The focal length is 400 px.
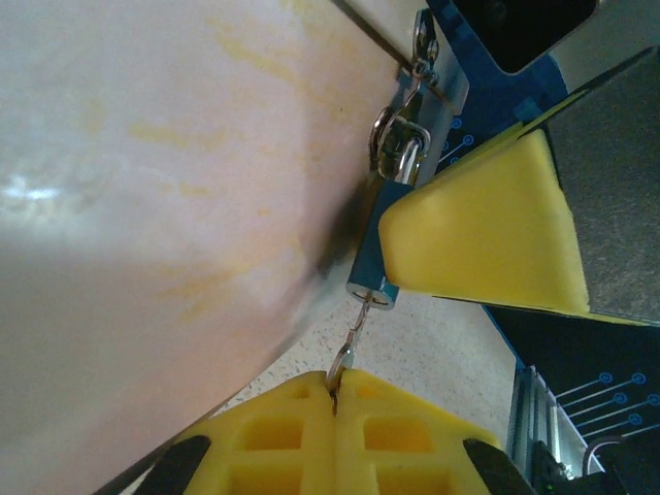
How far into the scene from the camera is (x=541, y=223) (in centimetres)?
7.0

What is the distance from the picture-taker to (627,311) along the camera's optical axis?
0.233 feet

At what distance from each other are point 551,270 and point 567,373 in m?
0.71

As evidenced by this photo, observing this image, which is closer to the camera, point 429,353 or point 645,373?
point 429,353

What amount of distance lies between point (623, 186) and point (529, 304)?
28 millimetres

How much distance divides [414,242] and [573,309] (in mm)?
31

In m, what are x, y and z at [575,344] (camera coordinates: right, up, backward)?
(0.401, -0.160, -0.648)

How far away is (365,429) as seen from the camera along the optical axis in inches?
2.70

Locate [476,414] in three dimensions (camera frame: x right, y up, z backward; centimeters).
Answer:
(15.2, -17.3, -41.2)

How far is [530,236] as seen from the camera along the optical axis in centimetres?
7.1

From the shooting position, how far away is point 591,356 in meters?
0.64

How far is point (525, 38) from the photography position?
13.4 centimetres

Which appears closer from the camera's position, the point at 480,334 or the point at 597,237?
the point at 597,237

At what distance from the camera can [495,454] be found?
6.0cm

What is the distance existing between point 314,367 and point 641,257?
216 millimetres

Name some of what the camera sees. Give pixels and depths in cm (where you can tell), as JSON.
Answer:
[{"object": "small blue padlock", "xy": [369, 257], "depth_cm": 9.4}, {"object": "thin key", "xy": [355, 328]}]

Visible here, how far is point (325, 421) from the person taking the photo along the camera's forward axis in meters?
0.07

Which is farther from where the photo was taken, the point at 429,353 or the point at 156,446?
the point at 429,353
